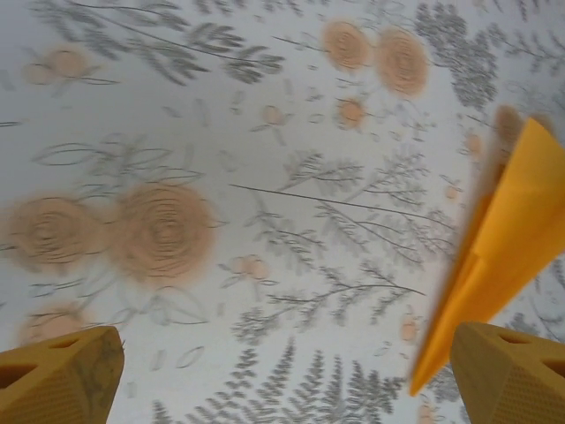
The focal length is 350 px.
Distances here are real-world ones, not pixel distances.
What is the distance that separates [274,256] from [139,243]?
63mm

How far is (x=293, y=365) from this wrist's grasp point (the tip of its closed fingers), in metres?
0.094

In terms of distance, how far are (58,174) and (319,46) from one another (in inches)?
5.62

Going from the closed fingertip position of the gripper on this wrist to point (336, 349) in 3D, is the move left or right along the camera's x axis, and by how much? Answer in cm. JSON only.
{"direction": "right", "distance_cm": 3.0}

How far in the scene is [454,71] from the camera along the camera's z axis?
233 millimetres

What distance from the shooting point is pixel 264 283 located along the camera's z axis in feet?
0.563

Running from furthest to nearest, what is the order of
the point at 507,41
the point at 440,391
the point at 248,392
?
the point at 507,41
the point at 440,391
the point at 248,392

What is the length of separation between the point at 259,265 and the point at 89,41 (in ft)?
0.400

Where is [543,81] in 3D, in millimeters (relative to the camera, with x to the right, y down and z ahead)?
(212, -104, 276)

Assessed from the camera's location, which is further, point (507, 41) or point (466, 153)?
point (507, 41)

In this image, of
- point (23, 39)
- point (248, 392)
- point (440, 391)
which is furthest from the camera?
point (440, 391)

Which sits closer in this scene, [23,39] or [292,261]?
[23,39]

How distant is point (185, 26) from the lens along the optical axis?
0.159m

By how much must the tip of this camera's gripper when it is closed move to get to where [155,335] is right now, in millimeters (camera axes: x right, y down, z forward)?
(-55, 18, 57)

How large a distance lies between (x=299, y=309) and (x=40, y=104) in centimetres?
14.6

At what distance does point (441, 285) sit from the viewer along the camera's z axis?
8.75 inches

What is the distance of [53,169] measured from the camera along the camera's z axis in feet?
0.446

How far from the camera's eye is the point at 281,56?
179mm

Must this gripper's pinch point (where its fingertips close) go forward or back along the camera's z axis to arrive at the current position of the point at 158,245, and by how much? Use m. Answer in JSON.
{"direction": "forward", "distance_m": 0.058}

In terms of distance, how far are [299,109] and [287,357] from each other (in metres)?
0.128

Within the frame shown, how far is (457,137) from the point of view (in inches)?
9.15

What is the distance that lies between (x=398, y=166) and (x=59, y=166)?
17.6cm

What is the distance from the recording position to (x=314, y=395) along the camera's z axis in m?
0.182

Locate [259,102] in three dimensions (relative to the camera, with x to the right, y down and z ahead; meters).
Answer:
(-0.010, -0.054, 0.173)

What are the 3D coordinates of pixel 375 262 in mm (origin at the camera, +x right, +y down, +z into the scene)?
(56, 29, 200)

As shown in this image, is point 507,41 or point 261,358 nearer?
point 261,358

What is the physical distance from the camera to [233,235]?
166mm
